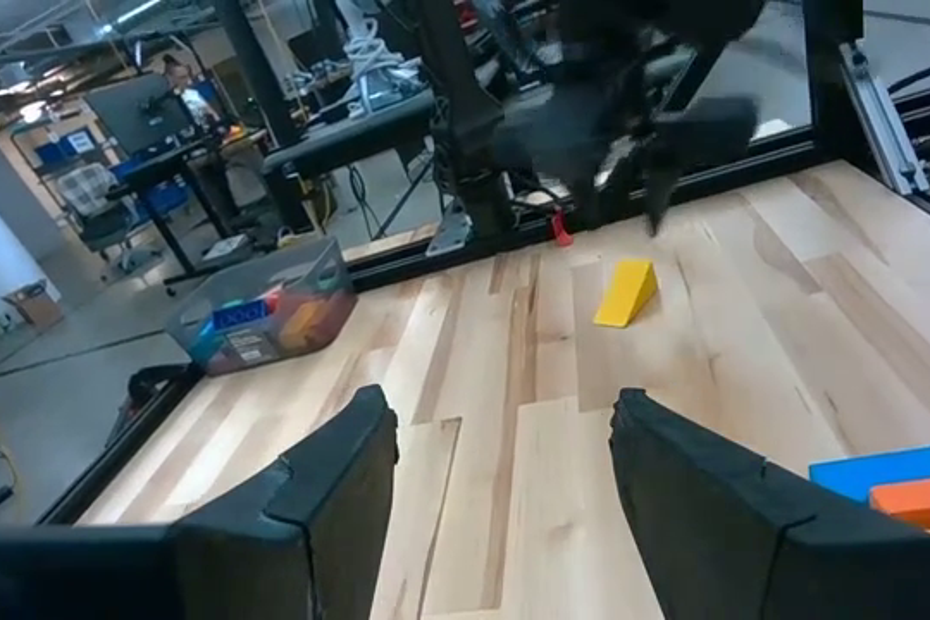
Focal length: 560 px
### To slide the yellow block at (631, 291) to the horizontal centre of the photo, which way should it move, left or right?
left

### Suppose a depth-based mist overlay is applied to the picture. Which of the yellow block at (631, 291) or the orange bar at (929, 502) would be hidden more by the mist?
the yellow block

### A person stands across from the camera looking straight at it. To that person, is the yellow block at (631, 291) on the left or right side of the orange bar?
right

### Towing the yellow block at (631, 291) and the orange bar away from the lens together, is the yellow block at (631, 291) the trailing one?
no

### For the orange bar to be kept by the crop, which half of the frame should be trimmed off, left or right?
left

